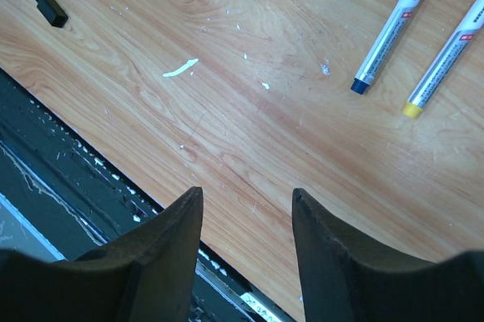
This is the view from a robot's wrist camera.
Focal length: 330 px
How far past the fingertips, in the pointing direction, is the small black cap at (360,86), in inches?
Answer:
3.2
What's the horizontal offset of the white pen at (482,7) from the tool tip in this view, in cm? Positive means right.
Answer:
+13.2
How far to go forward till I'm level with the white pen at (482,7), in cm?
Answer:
9.0
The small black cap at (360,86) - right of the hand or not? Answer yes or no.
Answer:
Yes.
